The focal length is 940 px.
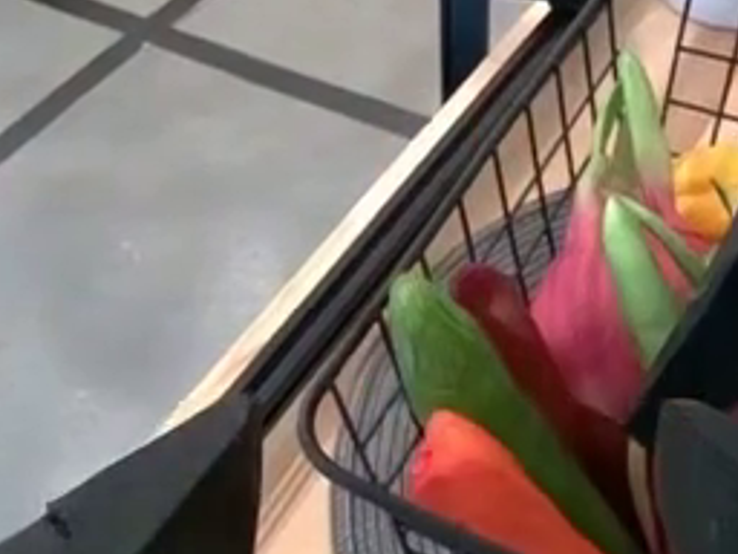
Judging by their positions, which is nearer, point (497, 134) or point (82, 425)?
point (497, 134)

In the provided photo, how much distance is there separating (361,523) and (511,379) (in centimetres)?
11.0

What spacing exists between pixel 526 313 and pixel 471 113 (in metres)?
0.222

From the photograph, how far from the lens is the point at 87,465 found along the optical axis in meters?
1.381

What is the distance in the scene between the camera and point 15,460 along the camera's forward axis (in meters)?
1.399

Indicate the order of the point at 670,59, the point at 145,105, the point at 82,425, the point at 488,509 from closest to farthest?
the point at 488,509 < the point at 670,59 < the point at 82,425 < the point at 145,105

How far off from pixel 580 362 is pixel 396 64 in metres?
1.641

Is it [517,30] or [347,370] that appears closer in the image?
[347,370]

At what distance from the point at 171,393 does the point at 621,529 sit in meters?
1.202

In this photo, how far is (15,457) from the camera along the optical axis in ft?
4.603

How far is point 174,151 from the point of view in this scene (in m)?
1.805

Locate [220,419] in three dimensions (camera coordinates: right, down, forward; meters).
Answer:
(-0.015, 0.015, 0.098)

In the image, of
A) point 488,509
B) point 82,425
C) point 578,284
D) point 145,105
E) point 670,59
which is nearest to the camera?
point 488,509

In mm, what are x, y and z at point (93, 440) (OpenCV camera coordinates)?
(-413, 245, 1409)

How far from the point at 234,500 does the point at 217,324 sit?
1.448 m

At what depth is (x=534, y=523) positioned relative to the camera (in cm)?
27.6

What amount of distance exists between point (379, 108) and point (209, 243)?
44.1cm

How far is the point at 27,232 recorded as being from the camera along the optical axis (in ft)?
5.601

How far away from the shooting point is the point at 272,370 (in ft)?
1.392

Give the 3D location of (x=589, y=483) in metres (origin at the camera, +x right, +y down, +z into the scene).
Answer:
(0.074, 0.069, 0.311)

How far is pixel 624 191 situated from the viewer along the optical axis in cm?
37.3

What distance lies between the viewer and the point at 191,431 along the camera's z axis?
0.311 ft

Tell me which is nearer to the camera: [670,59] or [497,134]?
[497,134]
